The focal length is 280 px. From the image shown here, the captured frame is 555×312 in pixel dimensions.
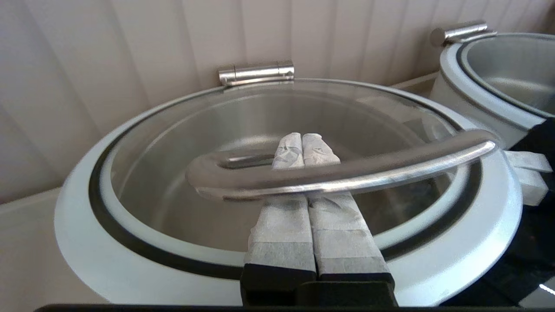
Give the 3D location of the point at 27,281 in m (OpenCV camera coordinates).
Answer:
(-0.296, 0.143, 0.331)

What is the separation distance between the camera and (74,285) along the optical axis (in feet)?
1.06

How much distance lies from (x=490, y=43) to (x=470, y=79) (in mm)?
194

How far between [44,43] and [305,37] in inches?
13.87

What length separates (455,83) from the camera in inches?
15.17

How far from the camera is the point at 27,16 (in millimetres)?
310

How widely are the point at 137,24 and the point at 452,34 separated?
52.8 cm

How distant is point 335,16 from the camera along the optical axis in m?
0.46

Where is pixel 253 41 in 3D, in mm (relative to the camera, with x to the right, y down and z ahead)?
(-38, -182, 431)

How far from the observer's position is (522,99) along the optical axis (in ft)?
1.77

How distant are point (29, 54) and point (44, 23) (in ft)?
0.14

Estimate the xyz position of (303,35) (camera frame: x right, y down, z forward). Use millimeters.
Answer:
(42, -204, 458)

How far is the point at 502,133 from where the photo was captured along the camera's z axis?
1.135 feet

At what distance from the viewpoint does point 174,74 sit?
411mm

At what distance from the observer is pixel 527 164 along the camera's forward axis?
21.4 cm

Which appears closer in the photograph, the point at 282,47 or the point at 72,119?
the point at 72,119

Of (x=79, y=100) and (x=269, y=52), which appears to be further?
(x=269, y=52)

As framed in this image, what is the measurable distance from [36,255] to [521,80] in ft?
2.79

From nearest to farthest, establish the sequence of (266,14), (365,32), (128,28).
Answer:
(128,28)
(266,14)
(365,32)

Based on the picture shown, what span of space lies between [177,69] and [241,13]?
12.3 centimetres

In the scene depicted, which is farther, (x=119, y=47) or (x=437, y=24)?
(x=437, y=24)

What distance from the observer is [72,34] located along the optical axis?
13.21 inches

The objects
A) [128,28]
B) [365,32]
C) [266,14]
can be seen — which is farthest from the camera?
[365,32]
